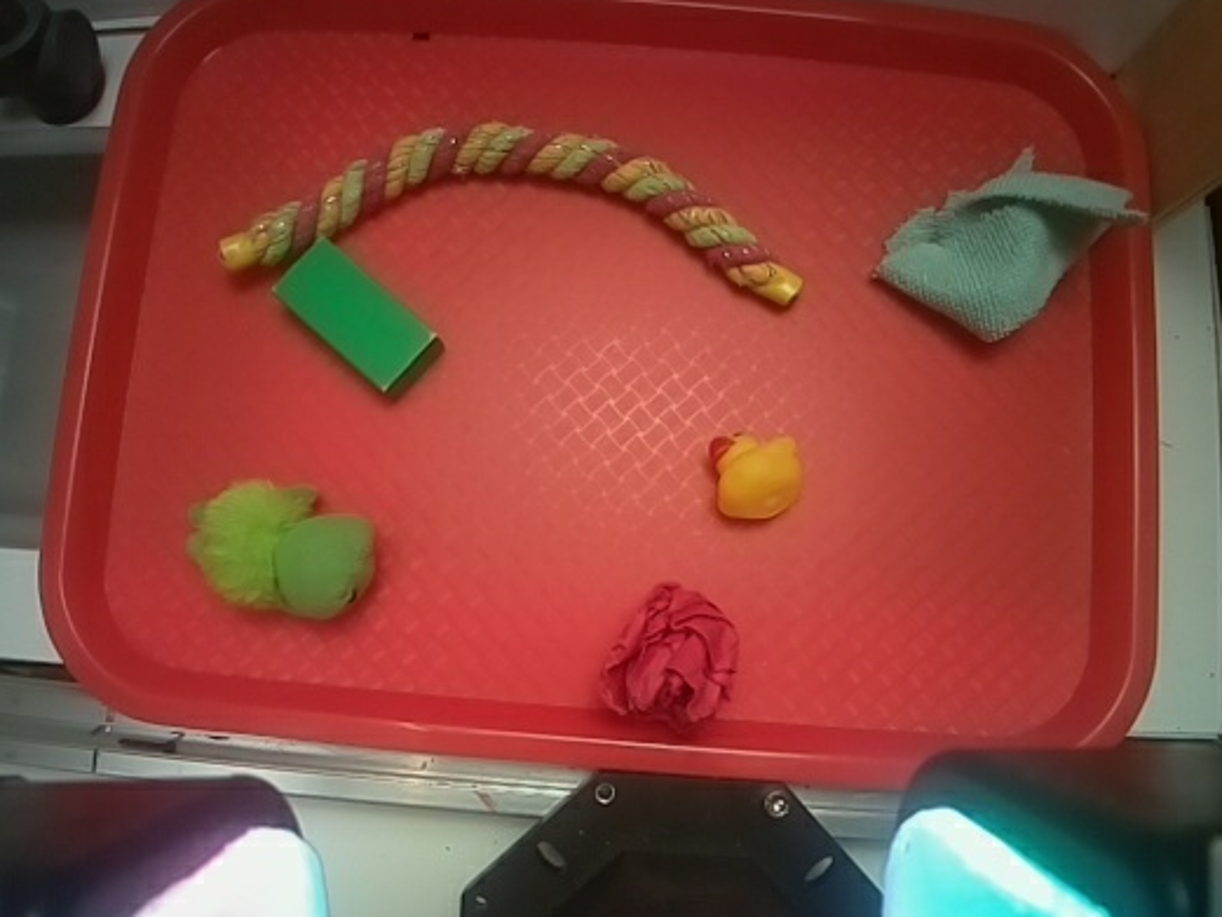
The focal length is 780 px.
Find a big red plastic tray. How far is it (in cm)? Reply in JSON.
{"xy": [618, 711], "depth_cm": 26.1}
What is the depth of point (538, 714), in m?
0.282
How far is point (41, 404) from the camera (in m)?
0.304
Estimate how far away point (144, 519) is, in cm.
29.5
